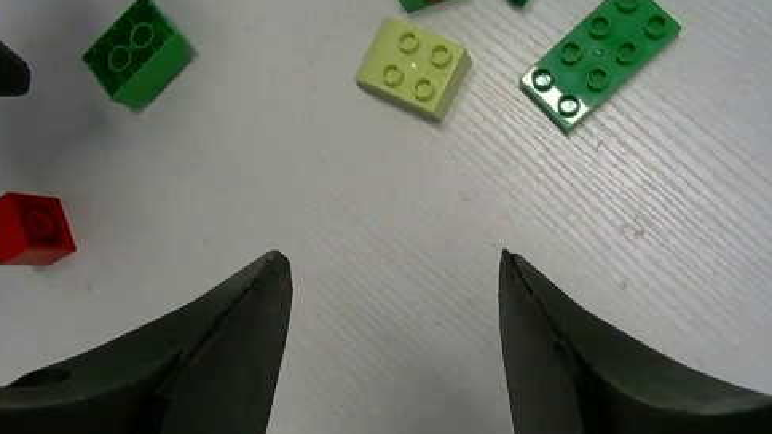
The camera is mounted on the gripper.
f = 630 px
<question>Moving from the yellow-green lego at 413,67 to the red lego at 27,227, does the horizontal pixel coordinate increase?</question>
<answer>no</answer>
<question>The red lego at 27,227 would vanish from the frame earliest under a pan in which direction, right or left?</question>
<answer>right</answer>
<question>A vertical line starts at the photo's centre and slides sideways. To reach a side edge without ever crossing the green brick at 619,37, which way should it slide, right or left?</question>
<answer>left</answer>
<question>Trimming the picture strip by strip from its top, does the green brick at 619,37 survive longer than the red lego at 27,227?</question>
<answer>no</answer>
<question>If the robot exchanged the positions of the yellow-green lego at 413,67 and the green brick at 619,37, would the green brick at 619,37 appear on the right or left of the yellow-green lego at 413,67?</question>
<answer>left</answer>
